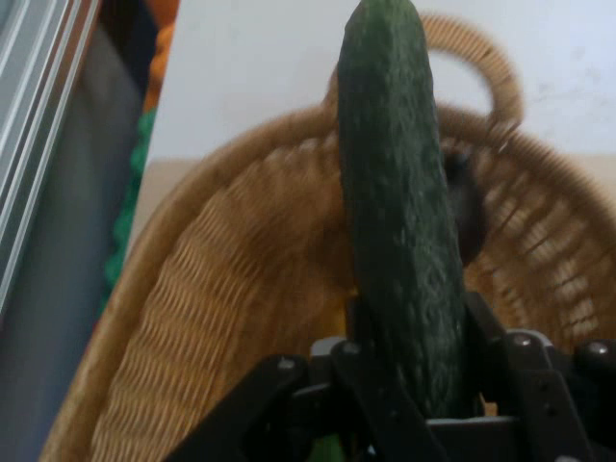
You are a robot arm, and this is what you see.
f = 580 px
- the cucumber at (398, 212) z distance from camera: 6.1 in.
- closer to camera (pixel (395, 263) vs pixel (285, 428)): Pixel (285, 428).
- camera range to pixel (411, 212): 6.1 in.
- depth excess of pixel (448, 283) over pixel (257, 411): 1.6 in.
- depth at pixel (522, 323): 12.9 in.
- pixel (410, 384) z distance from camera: 5.9 in.
